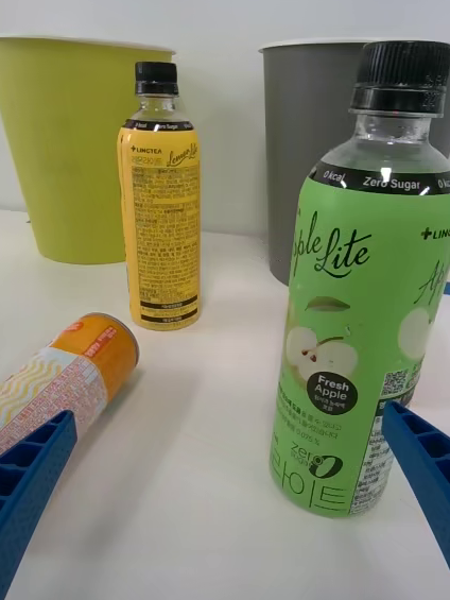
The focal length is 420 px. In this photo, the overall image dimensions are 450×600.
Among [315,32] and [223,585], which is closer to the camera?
[223,585]

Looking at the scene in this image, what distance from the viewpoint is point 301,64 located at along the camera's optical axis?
1.118ft

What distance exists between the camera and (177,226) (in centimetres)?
32.3

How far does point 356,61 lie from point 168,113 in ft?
0.495

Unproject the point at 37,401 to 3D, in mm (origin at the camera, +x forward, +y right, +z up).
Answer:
(210, -94, -51)

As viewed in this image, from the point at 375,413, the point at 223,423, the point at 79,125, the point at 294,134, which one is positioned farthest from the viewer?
the point at 79,125

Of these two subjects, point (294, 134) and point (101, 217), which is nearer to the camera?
point (294, 134)

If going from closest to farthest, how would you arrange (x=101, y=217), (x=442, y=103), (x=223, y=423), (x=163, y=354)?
(x=442, y=103) → (x=223, y=423) → (x=163, y=354) → (x=101, y=217)

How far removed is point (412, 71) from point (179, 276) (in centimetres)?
23.9

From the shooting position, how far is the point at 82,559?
18.9 cm

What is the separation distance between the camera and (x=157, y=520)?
20.6 cm

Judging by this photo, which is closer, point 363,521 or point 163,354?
point 363,521

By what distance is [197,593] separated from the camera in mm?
177

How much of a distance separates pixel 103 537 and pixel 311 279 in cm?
15.6

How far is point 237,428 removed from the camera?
0.264m

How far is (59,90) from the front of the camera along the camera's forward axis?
394mm

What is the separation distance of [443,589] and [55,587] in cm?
16.8

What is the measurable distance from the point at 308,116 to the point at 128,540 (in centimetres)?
33.9

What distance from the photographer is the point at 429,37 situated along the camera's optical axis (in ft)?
1.459

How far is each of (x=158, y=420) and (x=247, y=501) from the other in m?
0.080

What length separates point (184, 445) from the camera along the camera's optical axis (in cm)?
25.1

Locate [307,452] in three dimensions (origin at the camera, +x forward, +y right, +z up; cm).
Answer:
(19.2, 3.8, -7.1)

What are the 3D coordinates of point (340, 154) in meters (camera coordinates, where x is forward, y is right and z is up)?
(0.151, 0.042, 0.053)
